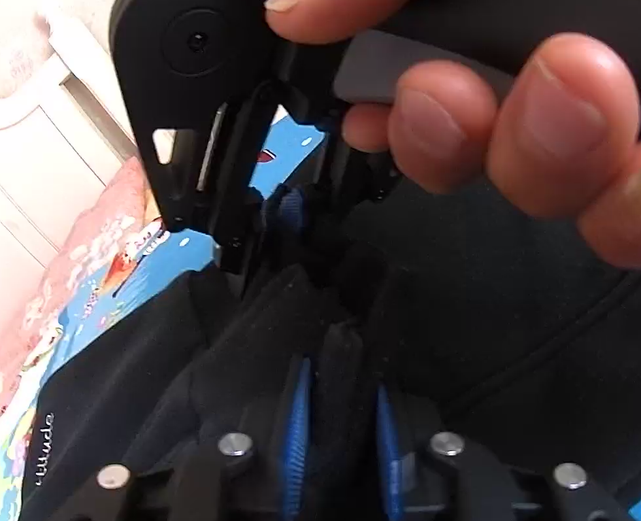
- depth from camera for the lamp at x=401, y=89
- I can't find the lamp in this picture.
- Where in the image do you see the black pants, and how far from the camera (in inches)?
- x=542, y=323, 4.6 inches
